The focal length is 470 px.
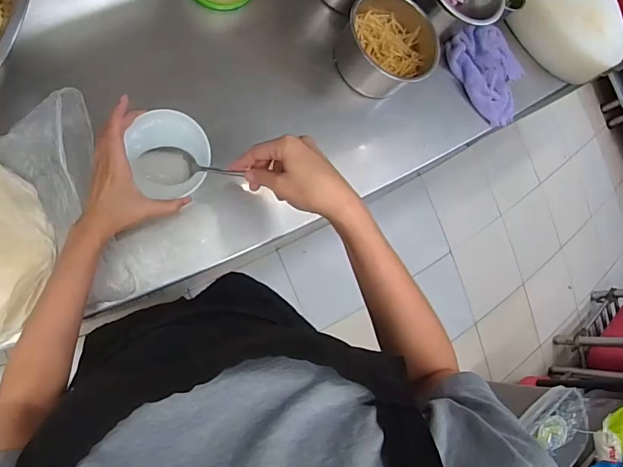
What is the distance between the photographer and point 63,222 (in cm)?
49.1

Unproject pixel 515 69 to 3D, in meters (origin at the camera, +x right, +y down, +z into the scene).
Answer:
(0.400, -0.277, 0.776)

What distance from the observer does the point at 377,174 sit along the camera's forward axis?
0.640 m

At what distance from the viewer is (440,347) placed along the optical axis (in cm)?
44.1

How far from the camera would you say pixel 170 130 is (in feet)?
1.649

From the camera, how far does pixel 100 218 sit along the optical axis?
18.17 inches

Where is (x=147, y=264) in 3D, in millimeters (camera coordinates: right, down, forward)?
(-194, 39, 531)

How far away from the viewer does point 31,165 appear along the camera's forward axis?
0.482 m

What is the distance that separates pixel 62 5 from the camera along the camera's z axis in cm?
52.9

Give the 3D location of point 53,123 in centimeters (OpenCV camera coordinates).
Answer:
(-29.1, -12.4, 46.2)

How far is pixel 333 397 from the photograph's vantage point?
0.855 ft

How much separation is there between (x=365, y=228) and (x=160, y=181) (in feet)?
0.766

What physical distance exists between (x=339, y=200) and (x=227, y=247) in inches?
8.21

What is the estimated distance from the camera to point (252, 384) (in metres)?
0.262
